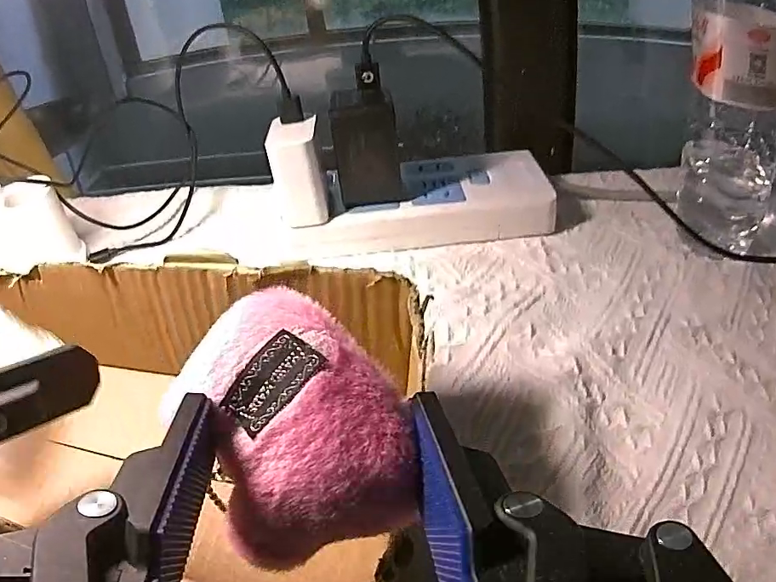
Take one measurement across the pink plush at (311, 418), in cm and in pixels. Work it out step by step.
Actual size ~ 4.2 cm
Endpoints: (223, 468), (386, 377)
Size in the image = sqrt((386 - 223)**2 + (468 - 377)**2) = 187 px
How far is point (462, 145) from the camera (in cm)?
47.4
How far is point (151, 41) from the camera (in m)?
0.453
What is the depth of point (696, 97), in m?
0.231
